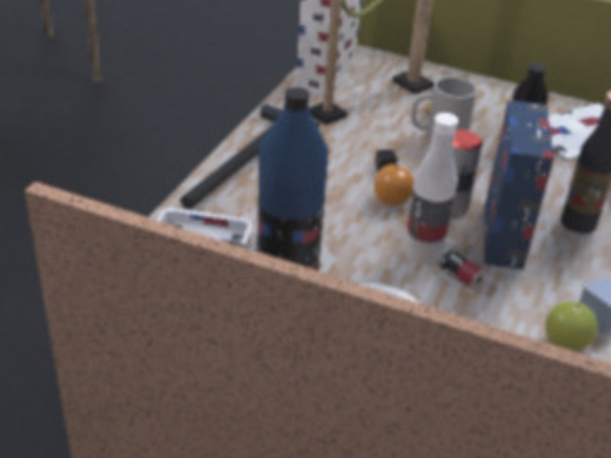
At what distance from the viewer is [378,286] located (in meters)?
1.247

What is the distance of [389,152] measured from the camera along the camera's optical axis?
1.504m

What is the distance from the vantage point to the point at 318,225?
3.793 feet

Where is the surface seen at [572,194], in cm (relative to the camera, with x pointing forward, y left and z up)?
(137.7, -41.9, 5.5)

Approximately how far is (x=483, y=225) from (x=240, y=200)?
39.0 cm

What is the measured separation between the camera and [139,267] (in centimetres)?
107.1

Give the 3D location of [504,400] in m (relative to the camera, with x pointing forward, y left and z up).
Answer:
(0.953, -0.218, -0.187)

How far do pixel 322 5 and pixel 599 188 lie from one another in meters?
0.596

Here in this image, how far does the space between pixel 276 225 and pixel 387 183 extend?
0.312m

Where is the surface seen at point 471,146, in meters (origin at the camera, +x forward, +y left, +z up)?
(1.336, -0.251, 0.125)

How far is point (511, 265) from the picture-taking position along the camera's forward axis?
4.318 ft

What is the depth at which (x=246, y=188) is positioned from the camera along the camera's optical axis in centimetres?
144.9

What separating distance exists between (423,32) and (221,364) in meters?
0.853

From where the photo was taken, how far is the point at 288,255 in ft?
3.811

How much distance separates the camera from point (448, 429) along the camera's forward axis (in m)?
1.014

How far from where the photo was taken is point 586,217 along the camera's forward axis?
138.0 centimetres
